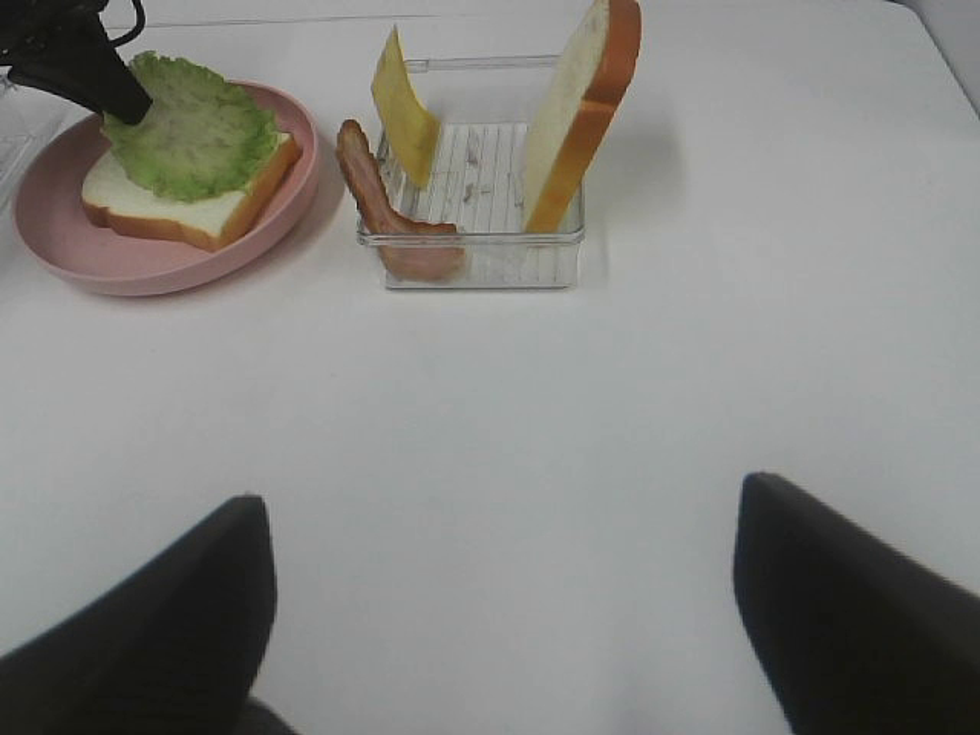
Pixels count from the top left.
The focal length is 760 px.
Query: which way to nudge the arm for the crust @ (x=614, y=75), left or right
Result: Right
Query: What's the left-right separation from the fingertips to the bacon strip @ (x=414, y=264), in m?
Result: Left by 0.039 meters
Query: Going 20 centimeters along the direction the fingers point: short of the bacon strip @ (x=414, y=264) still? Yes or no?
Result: Yes
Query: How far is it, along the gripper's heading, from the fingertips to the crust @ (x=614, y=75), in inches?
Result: Approximately 12.9 inches
